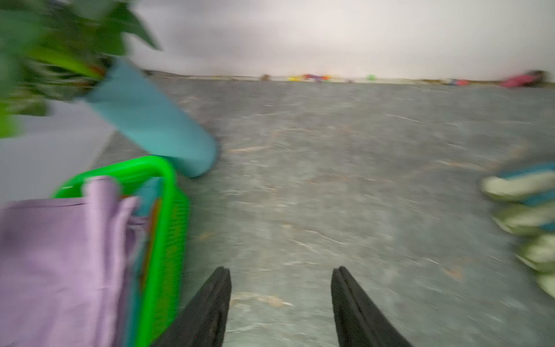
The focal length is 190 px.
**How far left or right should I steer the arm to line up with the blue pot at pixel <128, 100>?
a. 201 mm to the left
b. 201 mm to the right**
a

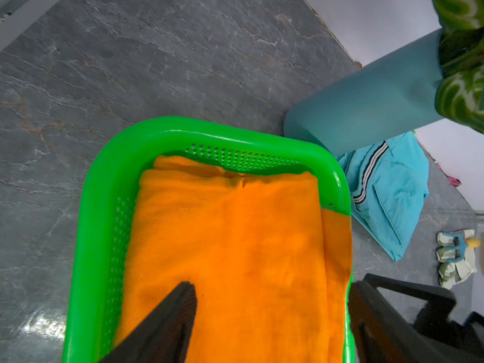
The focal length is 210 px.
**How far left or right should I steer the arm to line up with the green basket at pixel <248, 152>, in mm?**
20 mm to the left.

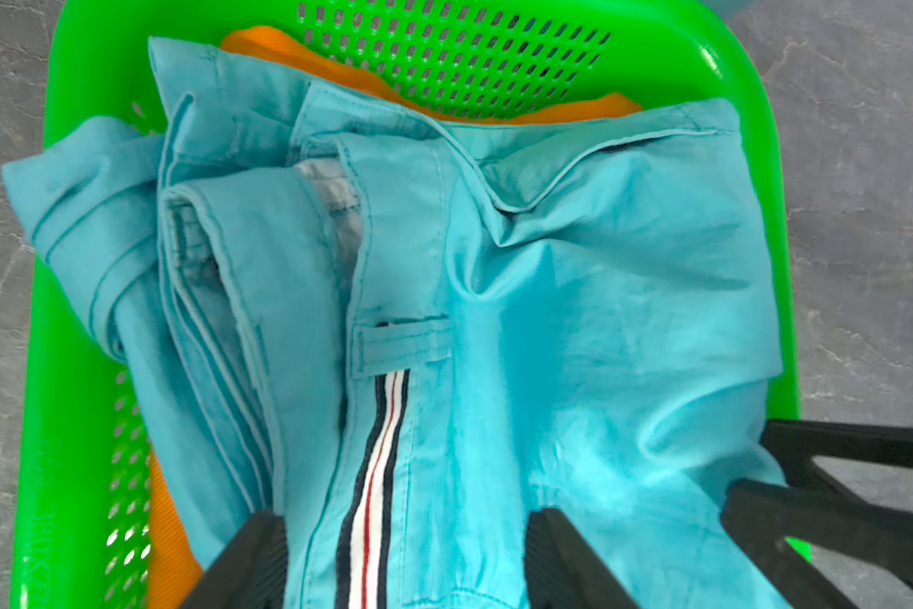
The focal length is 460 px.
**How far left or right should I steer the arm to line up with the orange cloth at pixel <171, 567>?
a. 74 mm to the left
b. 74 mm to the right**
a

